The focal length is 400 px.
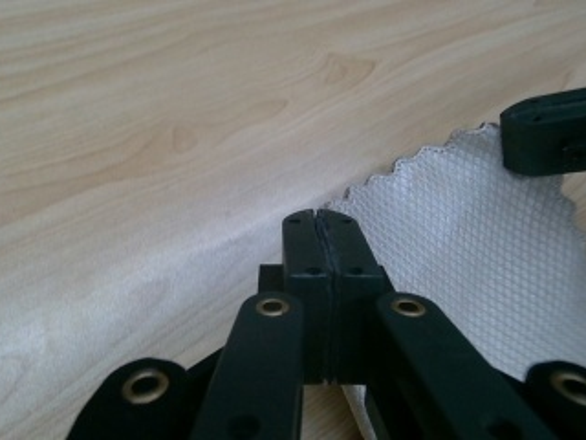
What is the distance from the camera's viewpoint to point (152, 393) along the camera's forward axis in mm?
55

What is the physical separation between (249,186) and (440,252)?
0.085 m

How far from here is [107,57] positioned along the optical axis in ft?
0.639

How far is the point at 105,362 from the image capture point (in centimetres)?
13.1

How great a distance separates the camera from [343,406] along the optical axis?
5.55 inches

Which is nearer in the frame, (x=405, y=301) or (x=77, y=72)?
(x=405, y=301)

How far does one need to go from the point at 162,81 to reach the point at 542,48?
0.261 metres

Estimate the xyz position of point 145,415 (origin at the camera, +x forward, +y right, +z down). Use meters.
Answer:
(0.051, -0.019, 0.026)

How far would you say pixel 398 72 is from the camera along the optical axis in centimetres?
23.7

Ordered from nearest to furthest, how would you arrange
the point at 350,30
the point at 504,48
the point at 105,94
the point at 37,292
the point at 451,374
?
the point at 451,374
the point at 37,292
the point at 105,94
the point at 350,30
the point at 504,48

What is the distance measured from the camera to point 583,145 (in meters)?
0.134

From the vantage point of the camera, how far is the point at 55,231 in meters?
0.148

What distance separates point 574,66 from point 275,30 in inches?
8.25

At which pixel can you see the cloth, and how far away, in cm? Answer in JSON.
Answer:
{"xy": [473, 248], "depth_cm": 16.8}

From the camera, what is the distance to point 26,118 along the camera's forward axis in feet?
0.552

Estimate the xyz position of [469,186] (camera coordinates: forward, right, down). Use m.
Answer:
(0.155, 0.068, -0.013)

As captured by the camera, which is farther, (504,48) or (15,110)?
(504,48)

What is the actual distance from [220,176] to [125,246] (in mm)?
50
